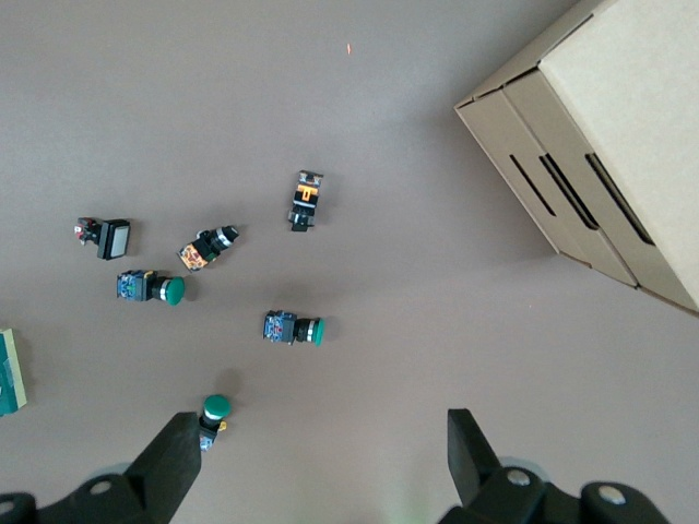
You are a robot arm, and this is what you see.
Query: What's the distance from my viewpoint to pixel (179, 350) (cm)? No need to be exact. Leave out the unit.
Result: 61
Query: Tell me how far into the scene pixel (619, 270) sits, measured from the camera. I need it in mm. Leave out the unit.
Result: 415
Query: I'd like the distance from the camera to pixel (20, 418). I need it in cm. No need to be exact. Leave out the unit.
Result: 63
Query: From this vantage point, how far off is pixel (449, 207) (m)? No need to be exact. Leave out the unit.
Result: 0.56
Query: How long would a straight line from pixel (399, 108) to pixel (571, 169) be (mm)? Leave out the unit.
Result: 245
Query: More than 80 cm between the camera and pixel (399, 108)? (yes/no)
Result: No.
